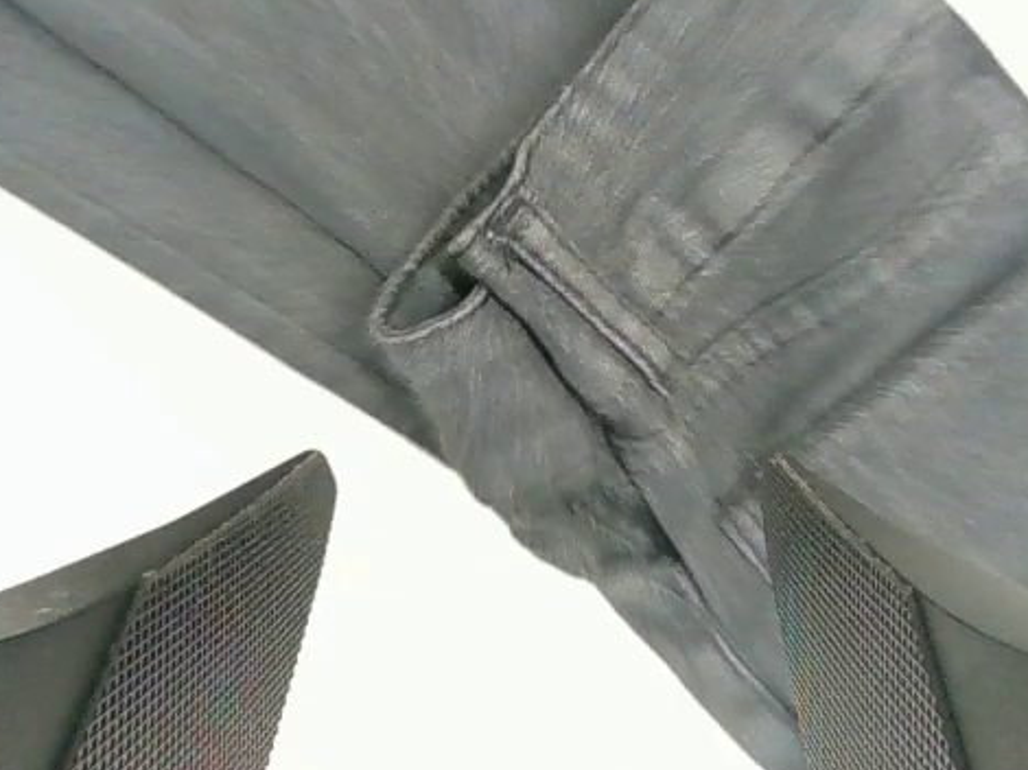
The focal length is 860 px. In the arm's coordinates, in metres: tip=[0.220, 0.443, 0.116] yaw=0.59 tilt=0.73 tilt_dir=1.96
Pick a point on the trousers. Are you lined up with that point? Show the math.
Trousers: at (602, 307)
Where the gripper would land if lowered vertically: (504, 380)
Error right in the image ~ 0.030 m
Error up in the image ~ 0.017 m
Image right, in the arm's axes = (cos(yaw), sin(yaw)) = (cos(0.59), sin(0.59)) = (0.831, 0.556)
Image up, in the arm's axes = (-sin(yaw), cos(yaw)) = (-0.556, 0.831)
Move = error right * image right + error up * image up = 0.030 * (0.831, 0.556) + 0.017 * (-0.556, 0.831) = (0.015, 0.031) m
New position = tip + move = (0.220, 0.443) + (0.015, 0.031) = (0.235, 0.474) m
Length of the move = sqrt(0.015**2 + 0.031**2) = 0.034 m
Lined up (within 0.02 m)? 0.034 >= 0.02, so no
